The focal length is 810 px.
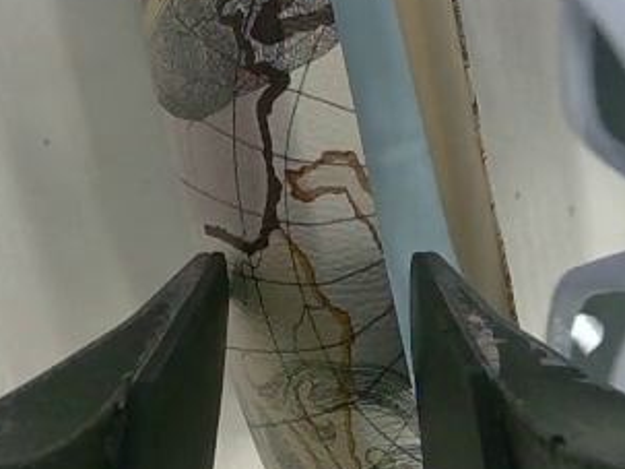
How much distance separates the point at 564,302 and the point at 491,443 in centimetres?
10.3

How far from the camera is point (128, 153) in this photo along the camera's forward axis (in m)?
0.189

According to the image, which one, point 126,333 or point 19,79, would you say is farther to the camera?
point 19,79

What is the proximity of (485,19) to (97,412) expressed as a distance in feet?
0.567

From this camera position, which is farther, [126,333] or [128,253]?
[128,253]

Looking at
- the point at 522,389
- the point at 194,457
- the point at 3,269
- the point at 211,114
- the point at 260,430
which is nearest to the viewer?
the point at 522,389

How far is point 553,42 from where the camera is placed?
0.228 meters

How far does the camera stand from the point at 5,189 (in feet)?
0.592

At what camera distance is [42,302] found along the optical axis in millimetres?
188

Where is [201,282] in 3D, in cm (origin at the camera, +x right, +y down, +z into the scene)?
(-1.7, 0.7, 12.5)

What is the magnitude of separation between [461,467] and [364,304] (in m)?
0.043

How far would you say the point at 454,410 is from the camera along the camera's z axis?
0.096m

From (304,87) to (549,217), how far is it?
5.43 inches

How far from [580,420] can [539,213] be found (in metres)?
0.169

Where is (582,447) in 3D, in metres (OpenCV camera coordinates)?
(0.021, 0.017, 0.064)

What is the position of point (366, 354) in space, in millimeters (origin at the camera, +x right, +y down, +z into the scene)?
(9, 20, 136)

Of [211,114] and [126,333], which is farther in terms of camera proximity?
[211,114]

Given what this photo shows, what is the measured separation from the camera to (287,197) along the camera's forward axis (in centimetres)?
12.8

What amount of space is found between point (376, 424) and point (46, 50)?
0.355ft

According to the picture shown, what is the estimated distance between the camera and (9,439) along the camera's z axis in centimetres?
7.1

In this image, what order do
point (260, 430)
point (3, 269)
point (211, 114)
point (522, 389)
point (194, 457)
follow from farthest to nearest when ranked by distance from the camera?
point (3, 269) → point (260, 430) → point (211, 114) → point (194, 457) → point (522, 389)

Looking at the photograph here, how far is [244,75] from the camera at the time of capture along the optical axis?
0.125m

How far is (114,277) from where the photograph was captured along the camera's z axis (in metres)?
0.193
